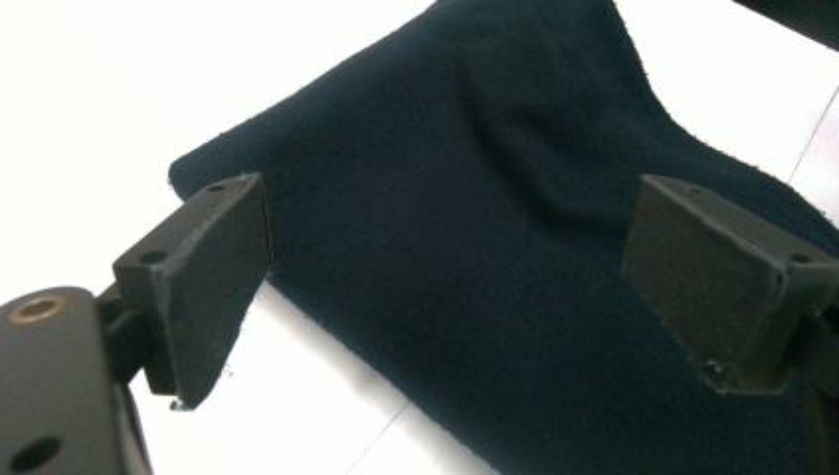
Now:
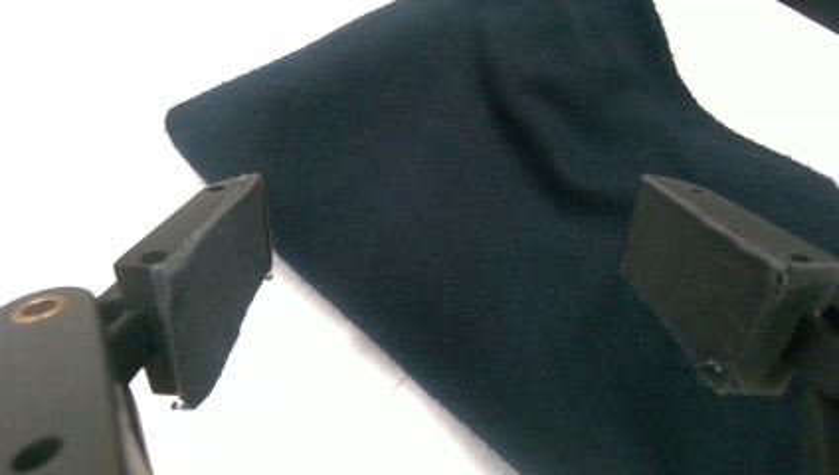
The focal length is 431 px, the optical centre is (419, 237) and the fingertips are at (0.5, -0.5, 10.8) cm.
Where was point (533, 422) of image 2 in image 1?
[531, 437]
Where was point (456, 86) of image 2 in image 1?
[442, 119]
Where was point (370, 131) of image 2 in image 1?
[363, 170]
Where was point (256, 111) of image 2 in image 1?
[254, 159]
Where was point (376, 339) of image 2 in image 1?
[379, 368]
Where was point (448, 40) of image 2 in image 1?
[432, 75]
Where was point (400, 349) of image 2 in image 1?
[401, 377]
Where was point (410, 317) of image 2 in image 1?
[408, 347]
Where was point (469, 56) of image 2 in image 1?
[454, 89]
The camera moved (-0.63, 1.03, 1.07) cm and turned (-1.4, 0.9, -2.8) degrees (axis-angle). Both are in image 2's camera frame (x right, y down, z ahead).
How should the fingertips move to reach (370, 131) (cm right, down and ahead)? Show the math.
Same point in image 1: (363, 170)
Lens distortion: small
Corrected for the turn = (363, 170) rotated by (1.4, -0.9, 2.8) degrees = (359, 156)
Shift in y = 156 - 131 = 25 px
Pixels from centre = 156 - 237 = -81 px
Depth = (focal length * move down - pixels from centre * move ahead) / shift = (431 * 1.03 - (-81) * 1.07) / 25 = (443.93 - (-86.67)) / 25 = 530.6 / 25 = 21.2 cm
Right of the camera = (x - centre x) * depth / focal length = (370 - 419) * 21.2 / 431 = -2.4 cm
Down from the camera = (y - centre y) * depth / focal length = (131 - 237) * 21.2 / 431 = -5.2 cm
From the fingertips = (right, down, depth) - fingertips = (-2.4, -5.2, 21.2) - (0.5, -0.5, 10.8) = (-2.9, -4.7, 10.4) cm
Would the fingertips close on that exact spot? no
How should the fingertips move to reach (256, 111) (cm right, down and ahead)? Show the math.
Same point in image 1: (254, 159)
Lens distortion: small
Corrected for the turn = (254, 159) rotated by (1.4, -0.9, 2.8) degrees = (250, 139)
Shift in y = 139 - 111 = 28 px
Pixels from centre = 139 - 237 = -98 px
Depth = (focal length * move down - pixels from centre * move ahead) / shift = (431 * 1.03 - (-98) * 1.07) / 28 = (443.93 - (-104.86)) / 28 = 548.79 / 28 = 19.6 cm
Right of the camera = (x - centre x) * depth / focal length = (256 - 419) * 19.6 / 431 = -7.4 cm
Down from the camera = (y - centre y) * depth / focal length = (111 - 237) * 19.6 / 431 = -5.7 cm
From the fingertips = (right, down, depth) - fingertips = (-7.4, -5.7, 19.6) - (0.5, -0.5, 10.8) = (-7.9, -5.2, 8.8) cm
Would the fingertips close on that exact spot? no
